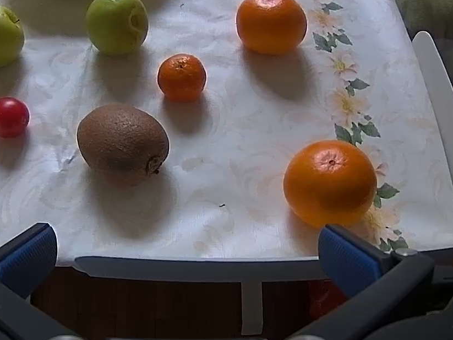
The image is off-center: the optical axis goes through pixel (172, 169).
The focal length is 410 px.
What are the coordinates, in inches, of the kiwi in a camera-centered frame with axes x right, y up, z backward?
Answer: (-1.5, -0.3, -9.7)
